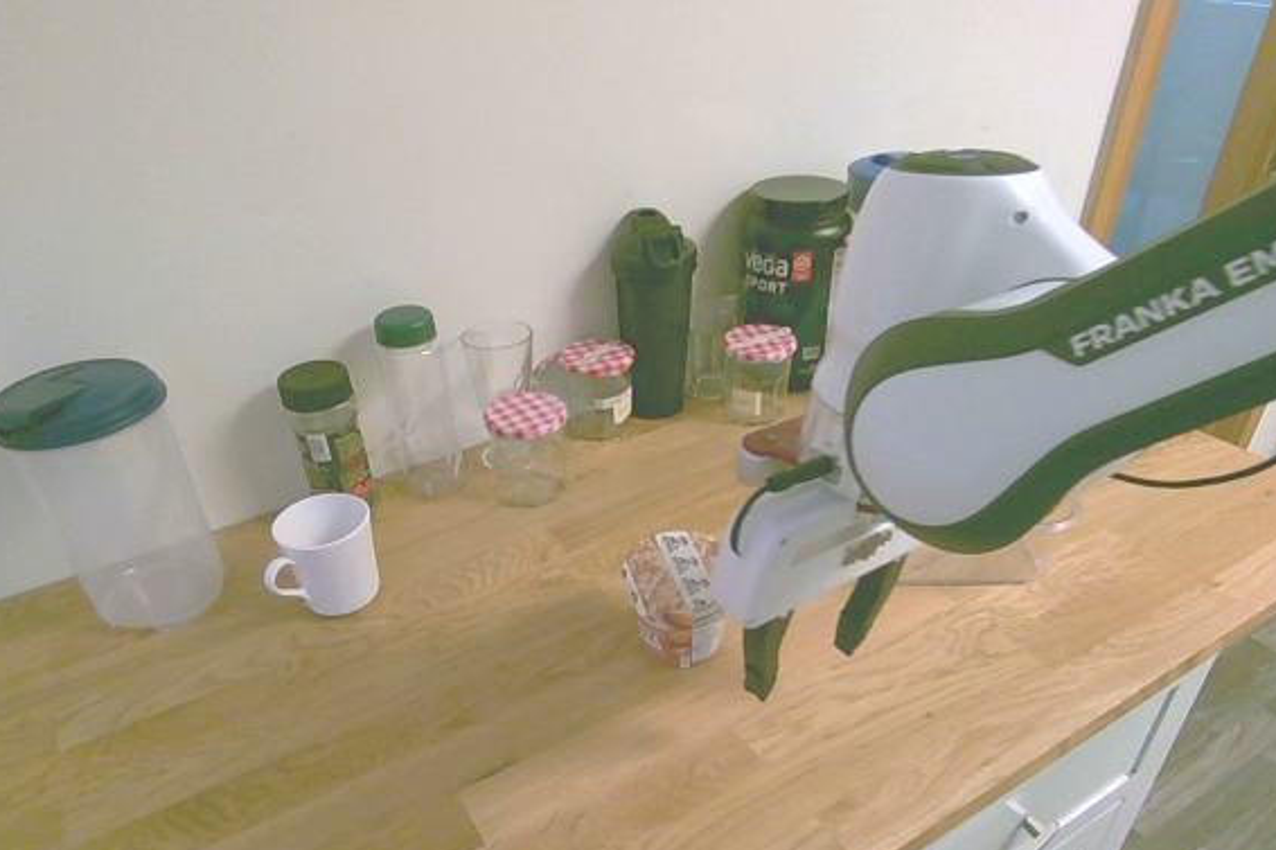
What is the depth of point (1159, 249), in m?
0.28
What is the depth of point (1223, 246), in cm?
26.9
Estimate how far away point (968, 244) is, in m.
0.41
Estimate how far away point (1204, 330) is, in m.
0.28
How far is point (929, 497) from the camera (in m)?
0.35
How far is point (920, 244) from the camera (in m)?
0.41
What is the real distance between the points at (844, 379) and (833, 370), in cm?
1.0
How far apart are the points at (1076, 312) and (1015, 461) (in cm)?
5.6
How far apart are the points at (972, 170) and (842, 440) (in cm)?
14.5
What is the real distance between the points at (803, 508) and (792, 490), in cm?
1.2
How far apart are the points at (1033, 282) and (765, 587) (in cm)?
20.5
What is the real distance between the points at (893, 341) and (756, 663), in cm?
28.7
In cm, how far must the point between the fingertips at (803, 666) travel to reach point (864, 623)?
5.3
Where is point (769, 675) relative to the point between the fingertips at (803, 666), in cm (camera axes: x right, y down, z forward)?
-3.4, -0.1, -4.8
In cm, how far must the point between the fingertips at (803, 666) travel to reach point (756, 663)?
6.0
